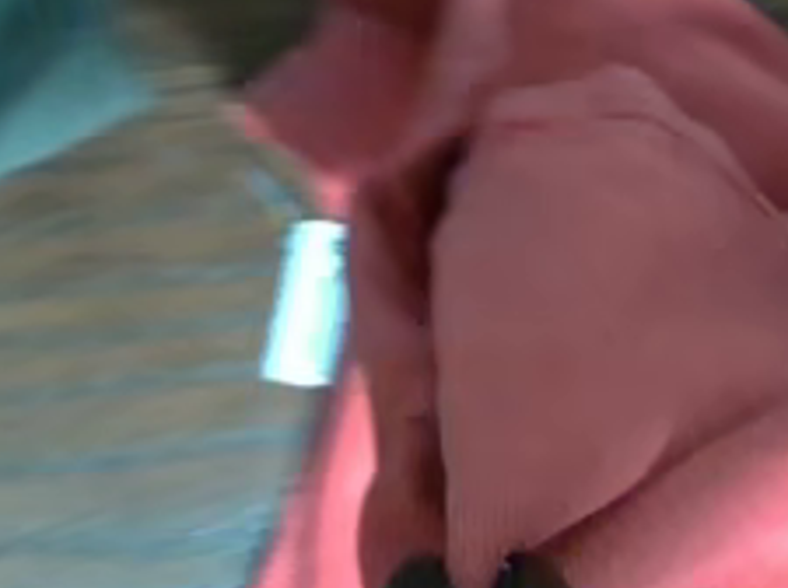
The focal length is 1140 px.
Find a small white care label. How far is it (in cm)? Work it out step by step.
Position in the image: (309, 292)
Edges: (295, 386), (326, 221)
Span in the image = sqrt((326 - 295)**2 + (386 - 221)**2) = 168 px
Actual span ~ 3.4 cm
Depth = focal length * actual span / span in the image = 1140 * 3.4 / 168 = 23.1 cm
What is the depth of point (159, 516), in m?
0.221
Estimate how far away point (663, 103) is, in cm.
22.3
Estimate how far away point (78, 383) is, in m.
0.218
